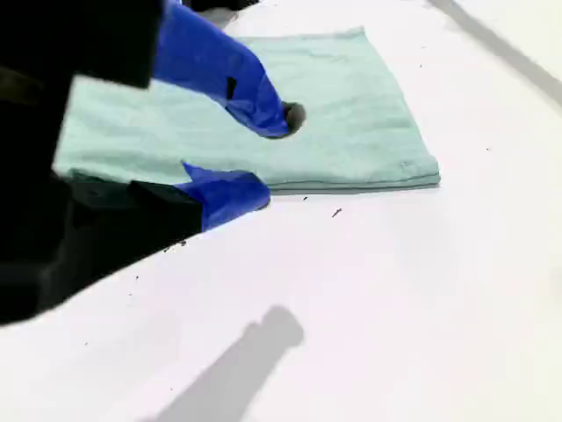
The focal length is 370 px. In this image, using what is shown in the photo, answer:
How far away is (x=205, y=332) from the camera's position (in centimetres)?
14.0

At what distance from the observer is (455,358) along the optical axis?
13.1cm

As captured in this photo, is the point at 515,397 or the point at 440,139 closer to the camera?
the point at 515,397

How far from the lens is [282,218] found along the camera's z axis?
183mm

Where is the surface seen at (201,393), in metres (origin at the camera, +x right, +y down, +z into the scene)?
(-0.032, 0.067, 0.124)

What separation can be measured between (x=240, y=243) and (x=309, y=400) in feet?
0.249

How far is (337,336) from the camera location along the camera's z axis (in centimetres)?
13.7

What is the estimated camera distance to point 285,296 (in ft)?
0.492

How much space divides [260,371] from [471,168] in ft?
0.508

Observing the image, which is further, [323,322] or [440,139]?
[440,139]

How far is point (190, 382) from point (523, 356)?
0.112m

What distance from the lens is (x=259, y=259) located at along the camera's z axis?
0.164 metres

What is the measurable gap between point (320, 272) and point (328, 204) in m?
0.045

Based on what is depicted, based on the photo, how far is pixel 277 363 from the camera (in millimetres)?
130

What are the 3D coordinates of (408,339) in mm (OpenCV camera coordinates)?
(38, 53, 136)

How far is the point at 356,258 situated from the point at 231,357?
65 mm

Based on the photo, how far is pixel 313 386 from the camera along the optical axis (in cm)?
12.5

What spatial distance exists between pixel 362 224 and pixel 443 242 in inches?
1.43

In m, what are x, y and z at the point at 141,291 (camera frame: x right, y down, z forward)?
(-0.065, 0.040, 0.157)

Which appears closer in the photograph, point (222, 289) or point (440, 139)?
point (222, 289)

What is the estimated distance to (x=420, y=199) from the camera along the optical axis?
0.189 m
